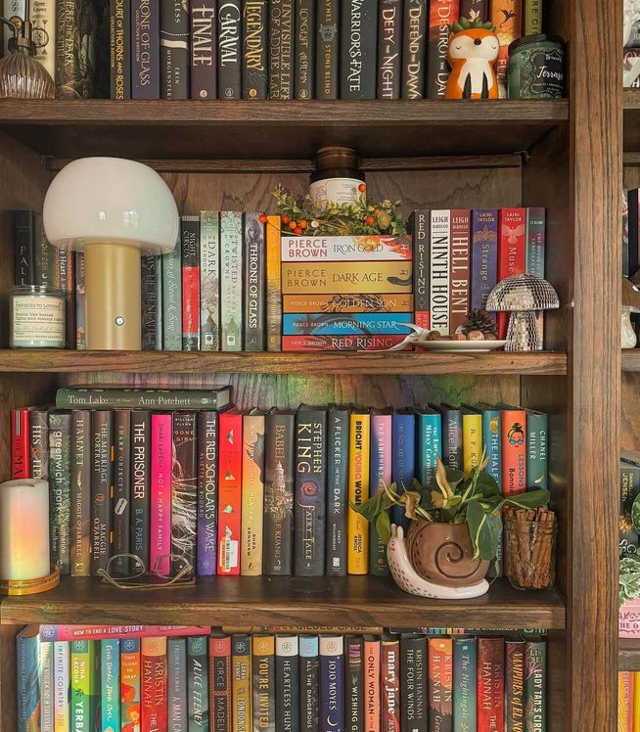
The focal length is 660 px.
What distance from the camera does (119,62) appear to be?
1.01 m

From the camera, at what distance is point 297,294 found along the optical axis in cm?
107

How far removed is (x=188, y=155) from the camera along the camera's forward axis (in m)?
1.16

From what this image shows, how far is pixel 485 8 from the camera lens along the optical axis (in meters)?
1.03

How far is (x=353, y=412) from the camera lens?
3.52 feet

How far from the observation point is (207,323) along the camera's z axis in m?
1.09

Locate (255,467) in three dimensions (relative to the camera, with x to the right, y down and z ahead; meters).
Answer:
(-0.10, 0.16, 1.06)

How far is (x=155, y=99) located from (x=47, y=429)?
0.54 m

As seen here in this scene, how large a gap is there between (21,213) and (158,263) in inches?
8.7

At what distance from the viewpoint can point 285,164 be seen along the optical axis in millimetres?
1207

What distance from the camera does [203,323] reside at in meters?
1.09

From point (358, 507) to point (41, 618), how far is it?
49cm

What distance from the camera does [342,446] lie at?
1.05 meters

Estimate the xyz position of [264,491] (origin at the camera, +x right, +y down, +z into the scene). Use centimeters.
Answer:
(-9, 20, 106)

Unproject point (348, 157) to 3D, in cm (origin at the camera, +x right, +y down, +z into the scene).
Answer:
(5, -35, 109)

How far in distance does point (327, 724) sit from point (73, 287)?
82 centimetres

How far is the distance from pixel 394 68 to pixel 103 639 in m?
1.01

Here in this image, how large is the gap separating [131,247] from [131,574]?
0.52 meters
